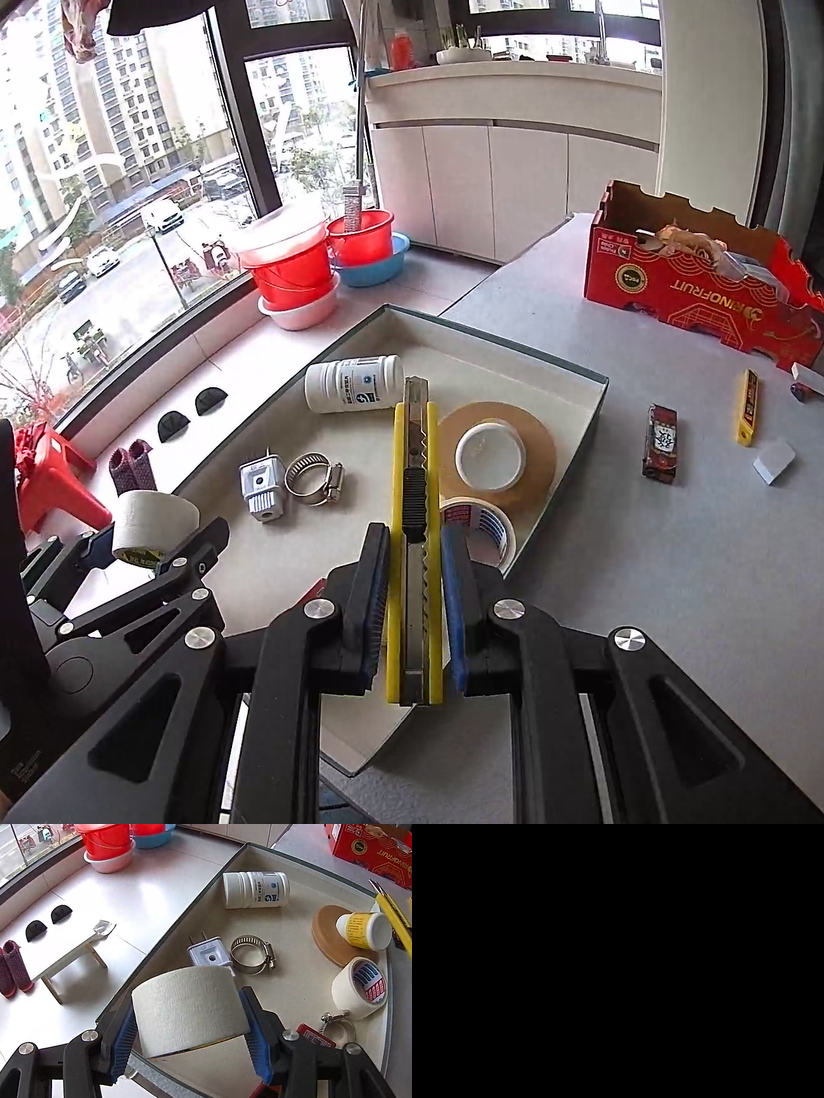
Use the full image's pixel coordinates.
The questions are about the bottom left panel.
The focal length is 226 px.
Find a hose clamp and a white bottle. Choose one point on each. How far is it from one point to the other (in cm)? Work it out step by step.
Hose clamp: at (252, 954), depth ~ 20.2 cm
White bottle: at (256, 890), depth ~ 21.4 cm
Difference in the image plane ~ 6.3 cm
Depth difference = 21.4 - 20.2 = 1.2 cm
Total distance = sqrt(difference in the image plane**2 + depth difference**2) = sqrt(6.3**2 + 1.2**2) = 6.4 cm
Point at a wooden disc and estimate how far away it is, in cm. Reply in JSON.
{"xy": [327, 935], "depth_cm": 19.4}
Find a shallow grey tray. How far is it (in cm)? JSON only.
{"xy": [302, 870], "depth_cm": 26.7}
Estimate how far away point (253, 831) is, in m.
1.251
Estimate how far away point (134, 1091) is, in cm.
53.3
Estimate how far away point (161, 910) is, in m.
1.032
